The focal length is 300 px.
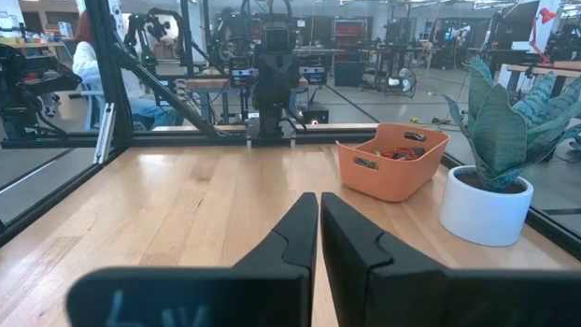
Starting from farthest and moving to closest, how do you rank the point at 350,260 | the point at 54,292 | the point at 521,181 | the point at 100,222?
the point at 100,222, the point at 521,181, the point at 54,292, the point at 350,260

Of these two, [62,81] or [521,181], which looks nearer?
[521,181]

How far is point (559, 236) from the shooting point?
390 mm

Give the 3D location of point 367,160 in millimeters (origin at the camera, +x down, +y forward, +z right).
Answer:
(-5, 479, 121)

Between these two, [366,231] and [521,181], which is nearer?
[366,231]

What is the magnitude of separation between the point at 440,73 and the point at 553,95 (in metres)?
4.39

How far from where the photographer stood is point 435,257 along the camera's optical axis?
0.37 m

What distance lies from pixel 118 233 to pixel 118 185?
0.547 feet

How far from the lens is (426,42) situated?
4.15m

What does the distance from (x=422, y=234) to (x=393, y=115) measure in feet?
12.03

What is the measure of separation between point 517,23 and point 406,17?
1.93 m

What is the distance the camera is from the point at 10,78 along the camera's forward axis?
2.214 feet

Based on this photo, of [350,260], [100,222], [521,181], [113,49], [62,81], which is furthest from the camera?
[62,81]

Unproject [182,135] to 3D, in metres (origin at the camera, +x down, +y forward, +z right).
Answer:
(-0.072, 0.765, -0.273)

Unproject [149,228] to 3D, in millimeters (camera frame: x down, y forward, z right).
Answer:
(90, 418, -195)

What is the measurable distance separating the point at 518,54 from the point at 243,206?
286.9cm

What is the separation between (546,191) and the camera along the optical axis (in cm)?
225.8

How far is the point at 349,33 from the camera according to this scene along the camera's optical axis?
4259 mm

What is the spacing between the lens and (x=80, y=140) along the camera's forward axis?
72.9 centimetres

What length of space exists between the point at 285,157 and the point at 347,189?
0.19 metres

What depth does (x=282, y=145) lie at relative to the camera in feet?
2.49

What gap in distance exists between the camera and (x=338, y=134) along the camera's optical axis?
0.80 m
